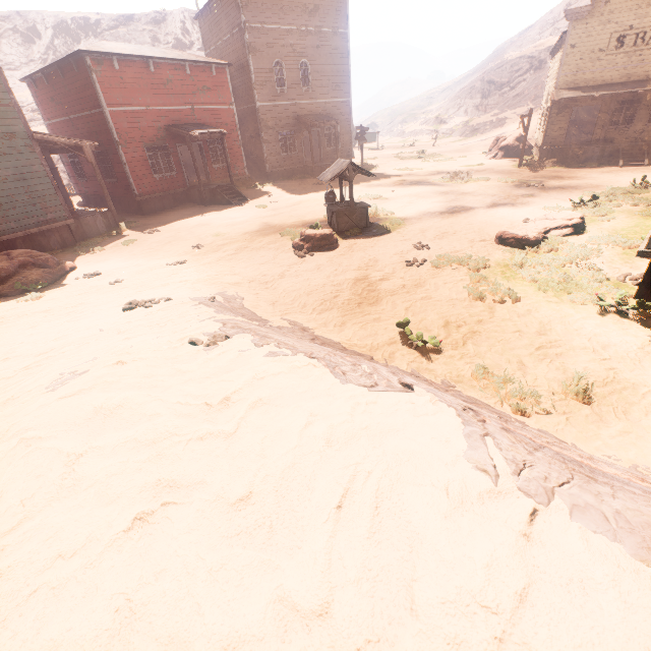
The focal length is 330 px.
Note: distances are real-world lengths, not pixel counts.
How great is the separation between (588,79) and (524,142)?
4.90 meters

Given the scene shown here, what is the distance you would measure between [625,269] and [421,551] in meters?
9.79

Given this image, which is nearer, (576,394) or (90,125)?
(576,394)

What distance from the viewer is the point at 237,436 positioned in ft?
4.36

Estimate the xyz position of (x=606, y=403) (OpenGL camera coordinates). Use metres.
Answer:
(3.74, -1.04, -4.33)

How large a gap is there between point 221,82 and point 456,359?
22592mm

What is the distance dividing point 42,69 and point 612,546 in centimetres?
2577

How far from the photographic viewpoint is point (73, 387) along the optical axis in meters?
1.80

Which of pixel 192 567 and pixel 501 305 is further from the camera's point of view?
pixel 501 305

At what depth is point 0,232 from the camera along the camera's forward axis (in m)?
11.9

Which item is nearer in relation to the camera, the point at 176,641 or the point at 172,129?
the point at 176,641

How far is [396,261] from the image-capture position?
9273 mm

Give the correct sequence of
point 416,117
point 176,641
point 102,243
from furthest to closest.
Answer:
point 416,117 → point 102,243 → point 176,641

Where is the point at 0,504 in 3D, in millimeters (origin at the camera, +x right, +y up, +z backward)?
(-1186, -651, -1188)

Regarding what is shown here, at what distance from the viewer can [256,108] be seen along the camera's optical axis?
21859 mm

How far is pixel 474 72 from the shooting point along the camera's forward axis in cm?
6494

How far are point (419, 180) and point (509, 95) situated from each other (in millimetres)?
43910

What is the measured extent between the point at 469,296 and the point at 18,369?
293 inches

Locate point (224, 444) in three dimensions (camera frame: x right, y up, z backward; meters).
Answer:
(-0.41, -0.48, -1.31)

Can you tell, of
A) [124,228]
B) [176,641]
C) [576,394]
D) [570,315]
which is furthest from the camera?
[124,228]

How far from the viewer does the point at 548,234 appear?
9.97m

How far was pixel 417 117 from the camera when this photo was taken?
63.7 m

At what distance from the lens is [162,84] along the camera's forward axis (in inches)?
676
